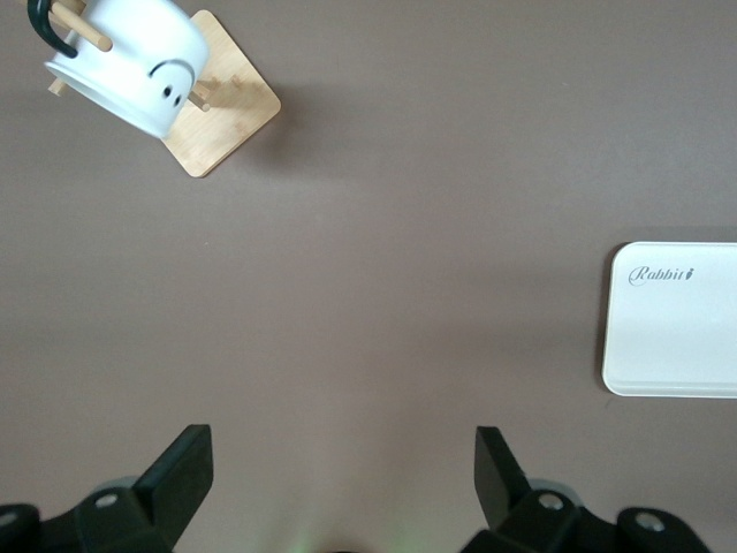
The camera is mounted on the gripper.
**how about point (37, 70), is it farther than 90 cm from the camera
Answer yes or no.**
No

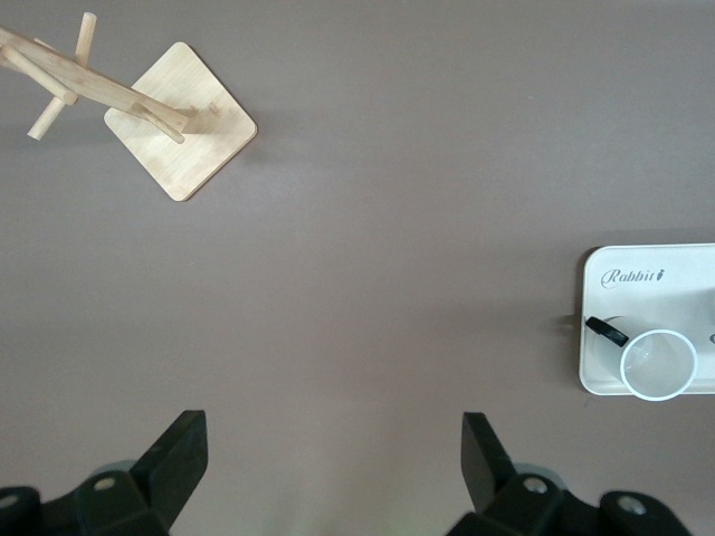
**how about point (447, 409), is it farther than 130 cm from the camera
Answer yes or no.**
No

